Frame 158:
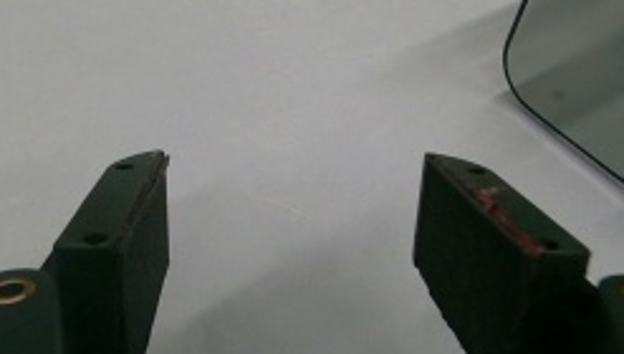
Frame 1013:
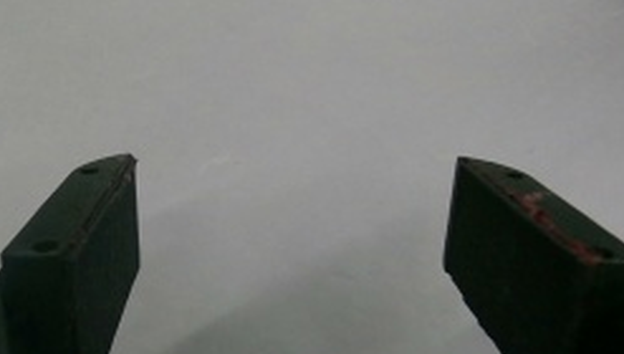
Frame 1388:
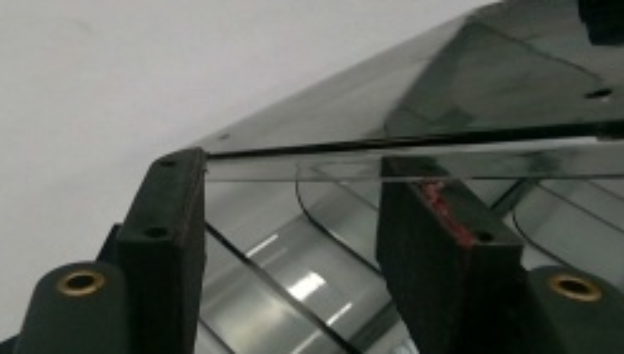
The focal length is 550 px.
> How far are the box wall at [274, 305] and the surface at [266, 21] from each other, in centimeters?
about 21.1 cm
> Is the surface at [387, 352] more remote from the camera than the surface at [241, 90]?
no
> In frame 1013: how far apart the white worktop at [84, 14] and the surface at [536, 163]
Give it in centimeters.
about 15.4 cm
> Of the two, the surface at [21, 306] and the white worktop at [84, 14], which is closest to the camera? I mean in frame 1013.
the surface at [21, 306]
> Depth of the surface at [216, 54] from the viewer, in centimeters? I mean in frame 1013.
about 17.5 cm
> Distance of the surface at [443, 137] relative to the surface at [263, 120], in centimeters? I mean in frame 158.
about 4.9 cm
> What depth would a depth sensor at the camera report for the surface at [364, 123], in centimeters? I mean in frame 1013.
about 16.1 cm
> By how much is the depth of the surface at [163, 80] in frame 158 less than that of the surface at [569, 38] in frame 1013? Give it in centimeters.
3.4 cm
